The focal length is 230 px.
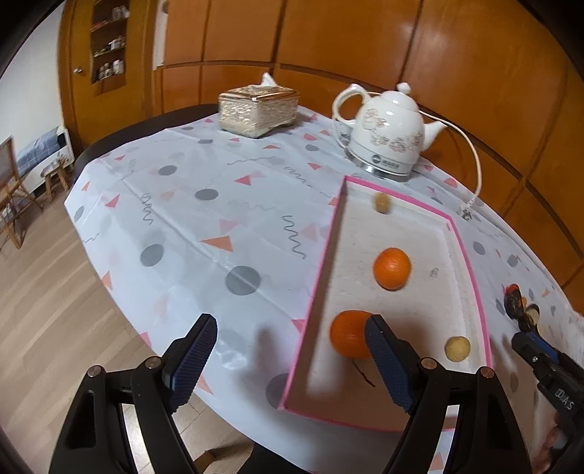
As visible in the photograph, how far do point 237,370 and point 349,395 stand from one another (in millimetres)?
84

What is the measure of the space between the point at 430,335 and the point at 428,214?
0.196m

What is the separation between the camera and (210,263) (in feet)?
0.640

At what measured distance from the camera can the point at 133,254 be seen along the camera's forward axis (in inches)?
7.56

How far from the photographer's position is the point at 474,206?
1.340 ft

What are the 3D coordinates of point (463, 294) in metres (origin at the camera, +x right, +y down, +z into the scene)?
(0.206, 0.064, 0.206)

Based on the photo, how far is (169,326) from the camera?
159 mm

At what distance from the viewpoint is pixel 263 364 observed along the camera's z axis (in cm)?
14.2

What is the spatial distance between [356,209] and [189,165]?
26.2 cm

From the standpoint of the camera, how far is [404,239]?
267 millimetres

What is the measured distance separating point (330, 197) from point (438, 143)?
0.360 metres

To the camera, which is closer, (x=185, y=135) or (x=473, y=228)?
(x=473, y=228)

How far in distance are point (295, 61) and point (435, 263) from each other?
624 millimetres

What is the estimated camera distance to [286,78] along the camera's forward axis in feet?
1.821

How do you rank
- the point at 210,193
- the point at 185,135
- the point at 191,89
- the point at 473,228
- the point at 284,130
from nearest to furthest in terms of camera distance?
the point at 210,193 < the point at 473,228 < the point at 185,135 < the point at 284,130 < the point at 191,89

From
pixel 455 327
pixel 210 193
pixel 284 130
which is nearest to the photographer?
pixel 455 327

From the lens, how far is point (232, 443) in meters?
0.421

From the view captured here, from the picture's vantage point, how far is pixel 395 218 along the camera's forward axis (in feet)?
0.983

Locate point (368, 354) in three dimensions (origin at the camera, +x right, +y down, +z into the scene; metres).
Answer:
(0.052, 0.079, 0.133)

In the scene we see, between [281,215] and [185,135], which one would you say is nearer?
[281,215]

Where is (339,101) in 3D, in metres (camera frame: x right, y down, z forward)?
(0.092, -0.268, 0.378)

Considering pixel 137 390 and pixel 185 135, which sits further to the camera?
pixel 185 135

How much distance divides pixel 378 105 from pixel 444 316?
14.23 inches
